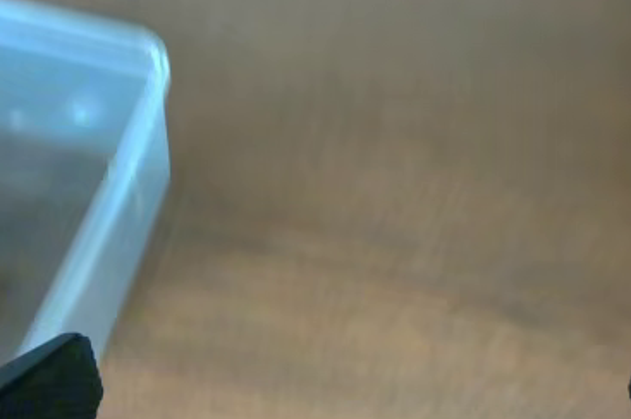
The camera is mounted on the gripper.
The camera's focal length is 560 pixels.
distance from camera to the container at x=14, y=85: 30.5 cm.
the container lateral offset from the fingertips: Left 19.1 cm.
